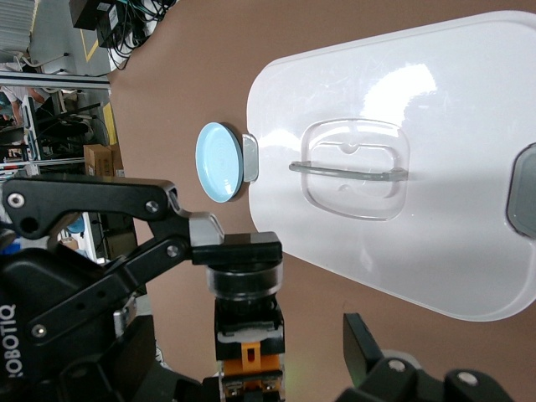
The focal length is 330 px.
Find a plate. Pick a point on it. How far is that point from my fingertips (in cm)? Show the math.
Where the fingertips would meet: pixel (248, 320), depth ≈ 16.4 cm
Plate: pixel (219, 154), depth ≈ 73.8 cm
Ahead = object depth − fingertip depth = 73.8 − 16.4 = 57.4 cm
Right of the fingertips ≈ -10.5 cm
Down from the fingertips ≈ -16.9 cm
Total distance = √(ahead² + right² + down²) = √(57.4² + (-10.5)² + (-16.9)²) = 60.8 cm
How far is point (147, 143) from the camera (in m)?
1.074
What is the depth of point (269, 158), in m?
0.402
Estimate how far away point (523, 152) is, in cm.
21.6
